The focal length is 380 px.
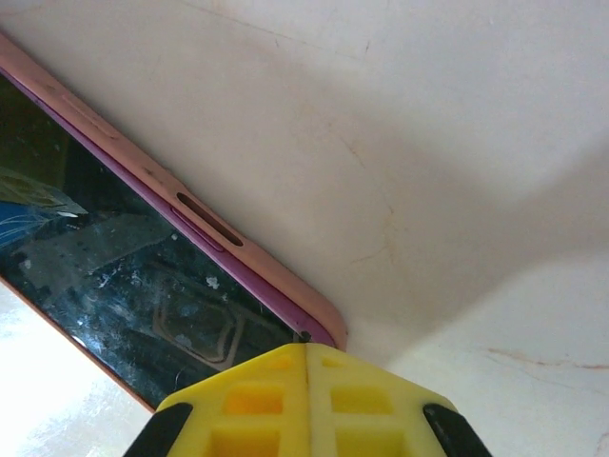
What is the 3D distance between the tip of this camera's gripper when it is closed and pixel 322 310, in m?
0.013

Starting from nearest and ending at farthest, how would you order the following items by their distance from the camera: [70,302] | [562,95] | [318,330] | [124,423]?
[562,95] → [318,330] → [70,302] → [124,423]

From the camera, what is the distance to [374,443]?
6.1 centimetres

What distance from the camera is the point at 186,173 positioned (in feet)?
0.340

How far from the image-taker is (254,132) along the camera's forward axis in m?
0.094

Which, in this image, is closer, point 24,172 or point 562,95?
point 562,95

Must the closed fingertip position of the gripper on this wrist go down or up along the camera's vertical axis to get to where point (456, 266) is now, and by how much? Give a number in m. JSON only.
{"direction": "up", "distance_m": 0.024}

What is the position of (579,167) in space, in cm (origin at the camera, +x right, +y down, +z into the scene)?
(5.7, -1.3, 7.7)

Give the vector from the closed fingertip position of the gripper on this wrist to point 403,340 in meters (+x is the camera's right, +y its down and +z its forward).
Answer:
(0.027, -0.003, 0.009)

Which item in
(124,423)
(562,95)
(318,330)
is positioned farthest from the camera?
(124,423)

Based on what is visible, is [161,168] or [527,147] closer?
[527,147]

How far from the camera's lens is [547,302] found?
0.088 meters

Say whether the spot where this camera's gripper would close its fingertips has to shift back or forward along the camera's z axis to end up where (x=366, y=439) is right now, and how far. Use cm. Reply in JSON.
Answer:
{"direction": "back", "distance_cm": 3.4}

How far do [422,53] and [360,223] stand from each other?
4.0 cm

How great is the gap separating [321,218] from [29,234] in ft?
0.299

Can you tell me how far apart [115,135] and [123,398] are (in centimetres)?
10.7

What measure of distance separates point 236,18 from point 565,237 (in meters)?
0.089

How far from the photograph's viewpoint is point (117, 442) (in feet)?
0.527

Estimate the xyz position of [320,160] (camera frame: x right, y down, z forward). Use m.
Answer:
(0.004, -0.017, 0.092)

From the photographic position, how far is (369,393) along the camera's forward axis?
0.072 metres

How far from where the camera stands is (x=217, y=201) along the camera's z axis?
104 mm

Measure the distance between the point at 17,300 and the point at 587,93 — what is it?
19.2 centimetres

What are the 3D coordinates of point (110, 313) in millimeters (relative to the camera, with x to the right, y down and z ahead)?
(-60, 27, 116)

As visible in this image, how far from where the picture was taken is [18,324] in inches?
5.96

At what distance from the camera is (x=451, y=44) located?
0.247 ft

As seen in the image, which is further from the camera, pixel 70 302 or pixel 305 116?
pixel 70 302

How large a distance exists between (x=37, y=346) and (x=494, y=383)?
17.0 centimetres
